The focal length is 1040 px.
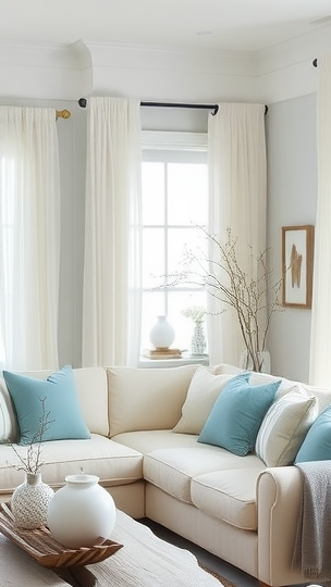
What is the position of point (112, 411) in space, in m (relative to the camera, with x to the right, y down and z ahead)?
(-0.31, 0.69, 6.01)

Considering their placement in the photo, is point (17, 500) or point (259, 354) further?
point (259, 354)

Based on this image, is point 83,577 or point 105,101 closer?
point 83,577

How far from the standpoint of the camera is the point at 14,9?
19.1 feet

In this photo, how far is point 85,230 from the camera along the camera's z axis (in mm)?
6780

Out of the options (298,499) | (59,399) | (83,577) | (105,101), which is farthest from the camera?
(105,101)

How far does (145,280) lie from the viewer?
280 inches

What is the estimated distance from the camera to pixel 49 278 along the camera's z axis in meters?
6.74

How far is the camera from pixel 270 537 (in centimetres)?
421

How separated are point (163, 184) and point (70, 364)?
1406 millimetres

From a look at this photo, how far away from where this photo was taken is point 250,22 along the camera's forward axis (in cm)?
622

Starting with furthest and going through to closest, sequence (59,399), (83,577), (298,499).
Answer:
1. (59,399)
2. (298,499)
3. (83,577)

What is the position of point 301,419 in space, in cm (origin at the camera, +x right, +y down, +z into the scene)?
(62, 57, 471)

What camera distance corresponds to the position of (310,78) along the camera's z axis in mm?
6582

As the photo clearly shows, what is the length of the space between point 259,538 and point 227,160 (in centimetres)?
337

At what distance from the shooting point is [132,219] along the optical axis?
686cm

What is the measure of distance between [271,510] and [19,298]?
297 cm

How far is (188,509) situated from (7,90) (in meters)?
3.14

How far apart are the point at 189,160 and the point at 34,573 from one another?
4283 millimetres

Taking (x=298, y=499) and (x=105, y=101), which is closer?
(x=298, y=499)

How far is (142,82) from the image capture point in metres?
6.92

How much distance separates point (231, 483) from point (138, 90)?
3191mm

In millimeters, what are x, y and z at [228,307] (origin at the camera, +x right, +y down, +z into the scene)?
(425, 95, 7089)
